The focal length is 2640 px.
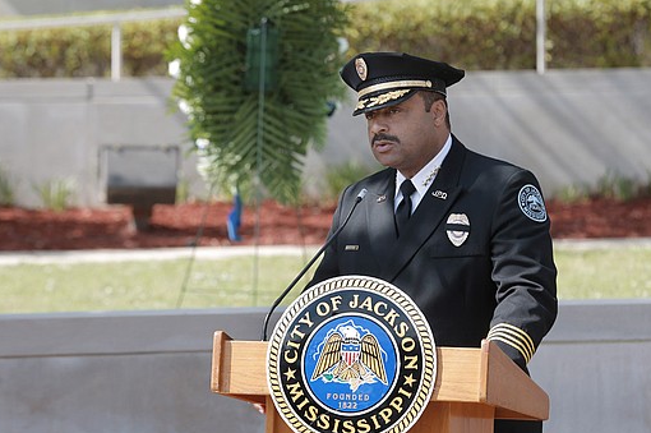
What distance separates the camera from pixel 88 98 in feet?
87.7

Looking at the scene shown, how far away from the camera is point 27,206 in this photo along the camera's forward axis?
26320mm

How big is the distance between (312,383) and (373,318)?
0.64 feet

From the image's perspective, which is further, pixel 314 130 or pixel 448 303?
pixel 314 130

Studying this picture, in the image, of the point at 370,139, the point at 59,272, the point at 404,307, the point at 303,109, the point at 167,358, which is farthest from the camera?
the point at 59,272

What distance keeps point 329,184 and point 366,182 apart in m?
18.3

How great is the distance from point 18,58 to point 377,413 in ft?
73.5

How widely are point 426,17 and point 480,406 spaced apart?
21.8 metres

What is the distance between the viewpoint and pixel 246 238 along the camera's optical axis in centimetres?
2266

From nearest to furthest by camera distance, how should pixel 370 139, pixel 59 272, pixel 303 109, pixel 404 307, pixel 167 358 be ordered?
pixel 404 307, pixel 370 139, pixel 167 358, pixel 303 109, pixel 59 272

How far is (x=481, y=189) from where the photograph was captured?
686 centimetres

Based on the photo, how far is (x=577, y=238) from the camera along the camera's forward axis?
22371 mm

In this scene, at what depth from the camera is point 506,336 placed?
20.0 feet

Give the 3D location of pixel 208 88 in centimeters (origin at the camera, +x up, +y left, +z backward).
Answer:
(74, 68, -1529)

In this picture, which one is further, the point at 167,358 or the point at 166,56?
the point at 166,56

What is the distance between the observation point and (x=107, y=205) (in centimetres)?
2406

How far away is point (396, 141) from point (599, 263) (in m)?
12.6

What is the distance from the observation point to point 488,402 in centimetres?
547

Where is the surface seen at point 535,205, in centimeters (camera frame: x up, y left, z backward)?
(3, -54, -679)

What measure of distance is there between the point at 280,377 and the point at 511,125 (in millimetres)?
21319

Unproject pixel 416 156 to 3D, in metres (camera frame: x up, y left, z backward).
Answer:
(0.15, -0.23, -6.80)

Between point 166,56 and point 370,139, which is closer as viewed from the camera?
point 370,139

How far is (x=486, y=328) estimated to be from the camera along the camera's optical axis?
691cm
